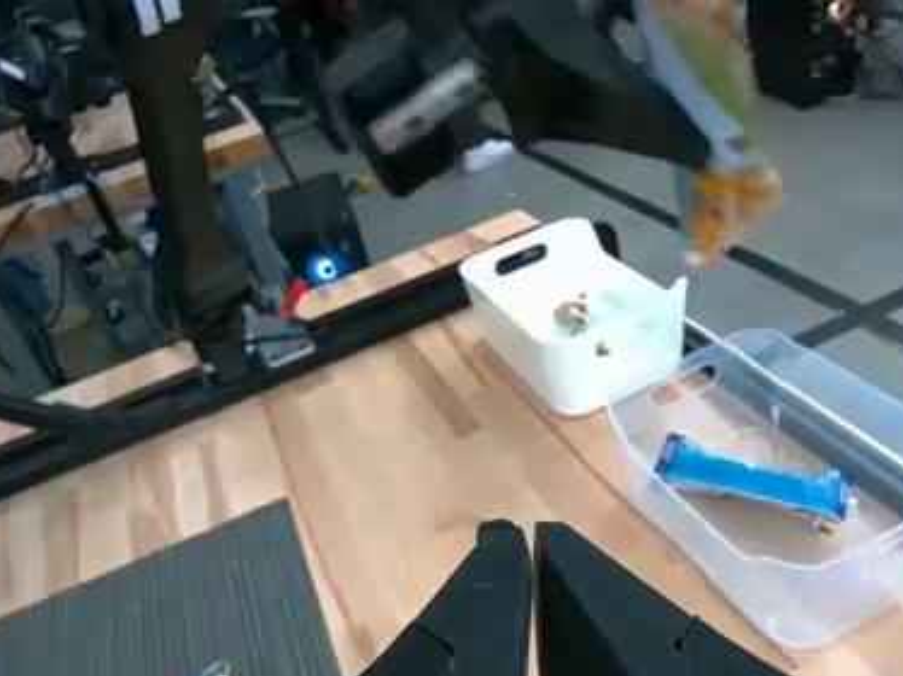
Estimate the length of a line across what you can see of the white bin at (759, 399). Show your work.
Real size: about 16.2 cm
Edges: (699, 564), (877, 391)
Apparent size = sqrt((877 - 699)^2 + (564 - 391)^2) = 248 px
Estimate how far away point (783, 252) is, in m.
2.441
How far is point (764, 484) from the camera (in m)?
0.507
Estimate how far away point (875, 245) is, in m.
2.356
